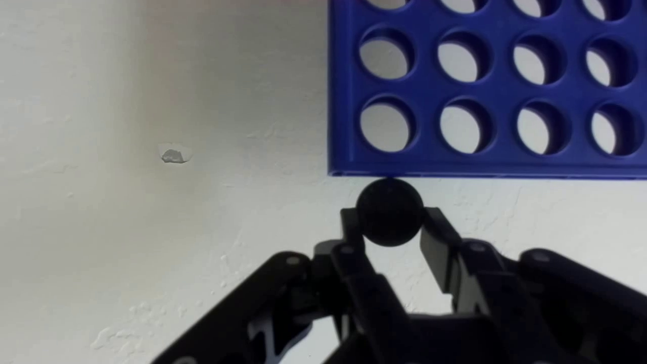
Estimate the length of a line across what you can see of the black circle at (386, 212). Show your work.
Real size ≈ 2.8 cm
Edges: (358, 212), (422, 212)
Size in the image = 422 - 358 = 64 px
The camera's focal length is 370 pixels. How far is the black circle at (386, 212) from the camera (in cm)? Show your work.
Depth = focal length · real size / size in the image = 370 · 2.8 / 64 = 16.2 cm
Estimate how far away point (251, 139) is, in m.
0.241
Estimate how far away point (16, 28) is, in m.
0.208
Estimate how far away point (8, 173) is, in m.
0.201
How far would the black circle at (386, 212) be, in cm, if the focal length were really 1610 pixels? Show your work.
Depth = focal length · real size / size in the image = 1610 · 2.8 / 64 = 70.4 cm
